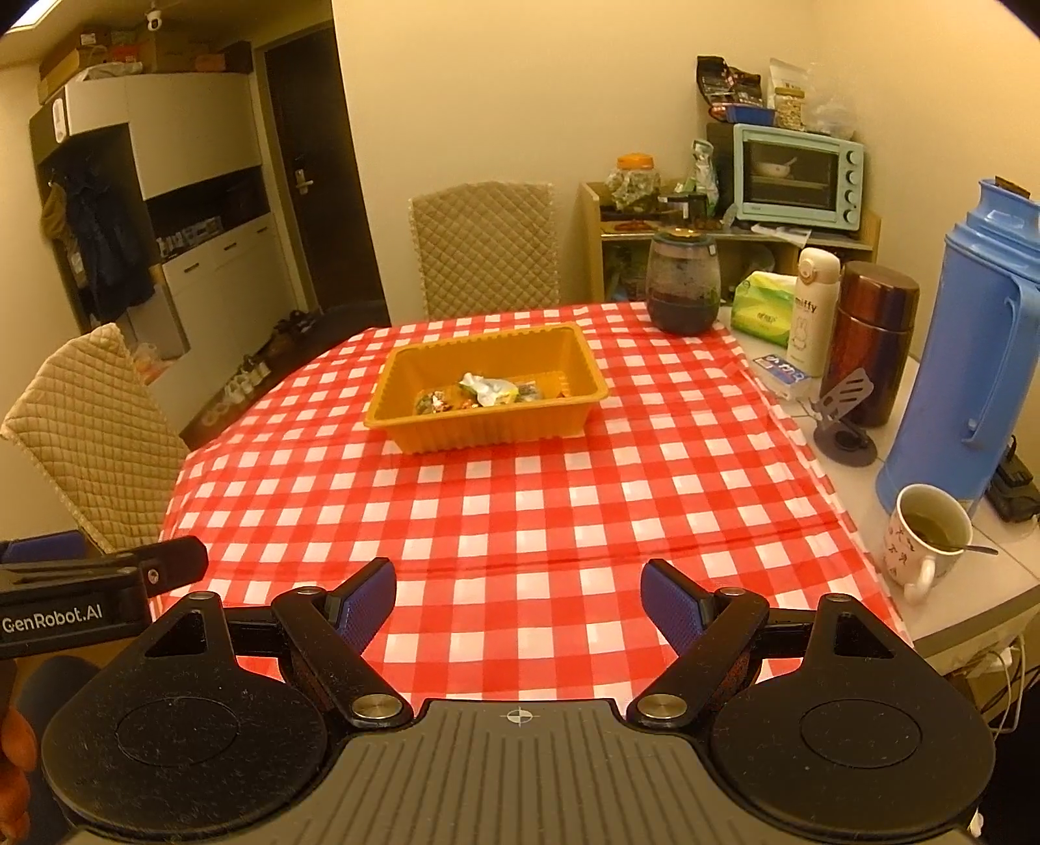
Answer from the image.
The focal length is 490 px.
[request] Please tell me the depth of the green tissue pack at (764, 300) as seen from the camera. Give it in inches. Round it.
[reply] 28in
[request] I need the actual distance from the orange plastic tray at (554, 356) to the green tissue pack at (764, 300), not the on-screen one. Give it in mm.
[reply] 382mm
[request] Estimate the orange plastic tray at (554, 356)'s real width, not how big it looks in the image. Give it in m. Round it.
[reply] 0.28m
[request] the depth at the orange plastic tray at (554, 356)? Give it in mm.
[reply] 693mm
